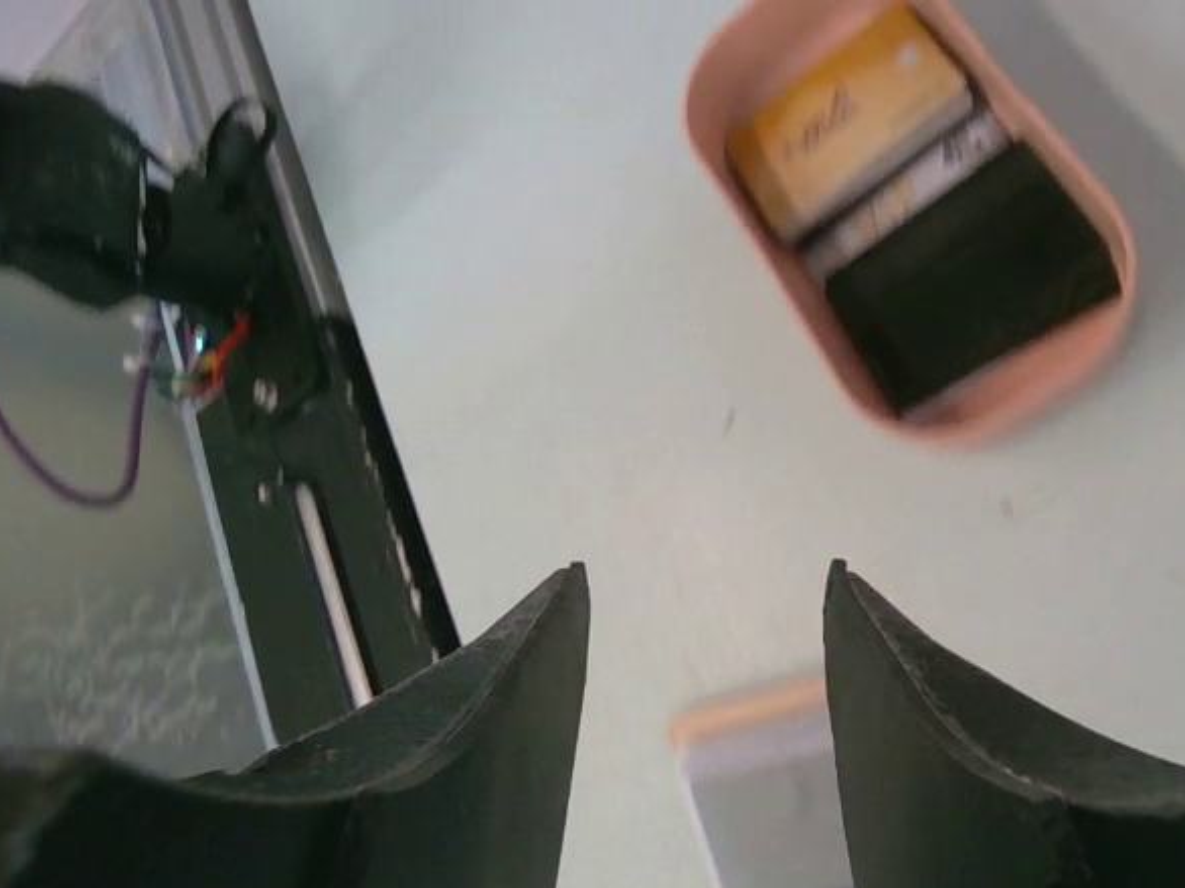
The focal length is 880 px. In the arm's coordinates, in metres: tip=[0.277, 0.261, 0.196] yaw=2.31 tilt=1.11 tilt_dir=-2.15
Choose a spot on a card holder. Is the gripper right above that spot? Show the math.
Card holder: pixel (953, 359)
Going straight down, the gripper lands at: (940, 602)
Error right in the picture ≈ 0.011 m
Error up in the picture ≈ 0.085 m
Picture right, in the arm's axes = (cos(yaw), sin(yaw)) = (cos(2.31), sin(2.31)) = (-0.674, 0.739)
Picture up, in the arm's axes = (-sin(yaw), cos(yaw)) = (-0.739, -0.674)
Move = error right × picture right + error up × picture up = 0.011 × (-0.674, 0.739) + 0.085 × (-0.739, -0.674) = (-0.070, -0.049) m
New position = tip + move = (0.277, 0.261) + (-0.070, -0.049) = (0.207, 0.212) m
Distance to move = √((-0.070)² + (-0.049)²) = 0.085 m
Lined up (within 0.02 m)? 0.085 ≥ 0.02, so no
